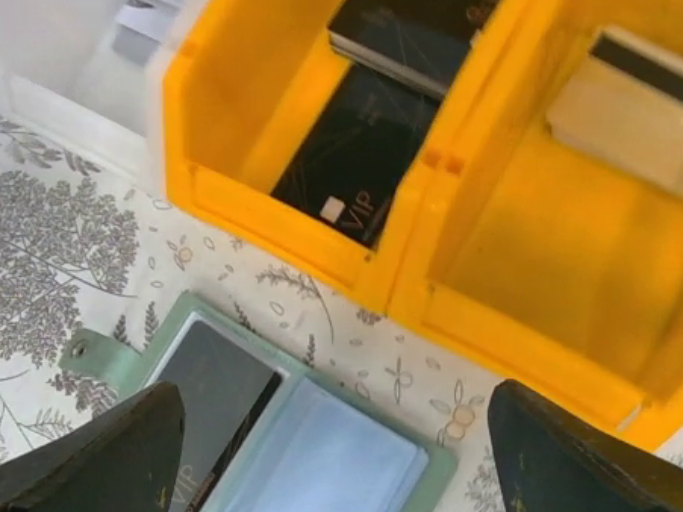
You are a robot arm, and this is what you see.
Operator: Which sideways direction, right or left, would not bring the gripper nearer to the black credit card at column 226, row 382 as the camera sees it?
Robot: right
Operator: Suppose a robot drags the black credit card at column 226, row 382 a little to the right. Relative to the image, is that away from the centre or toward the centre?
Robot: toward the centre
